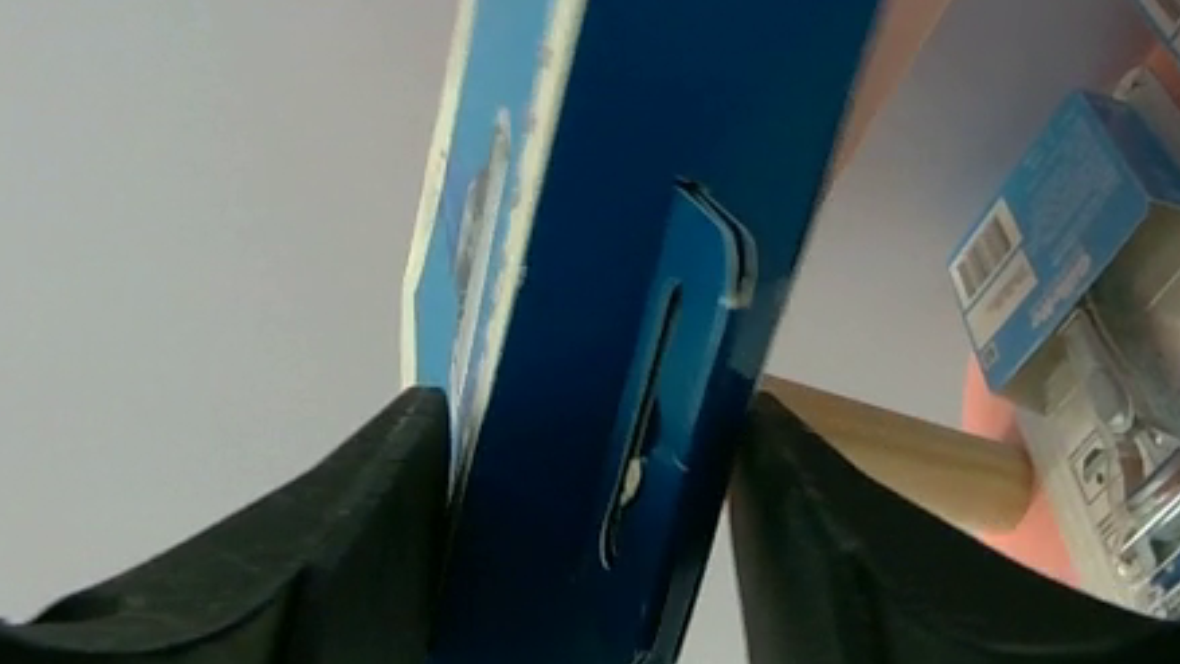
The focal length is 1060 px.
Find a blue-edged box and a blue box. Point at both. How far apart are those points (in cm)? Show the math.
Blue-edged box: pixel (659, 38), depth ≈ 11.3 cm
Blue box: pixel (1095, 173), depth ≈ 31.7 cm
Offset across the image ≈ 14.5 cm
Depth offset = 31.7 - 11.3 = 20.4 cm
Straight-line distance = √(offset across the image² + depth offset²) = √(14.5² + 20.4²) = 25.0 cm
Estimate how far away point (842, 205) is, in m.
0.39
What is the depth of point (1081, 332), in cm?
30.8
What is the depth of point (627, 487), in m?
0.12
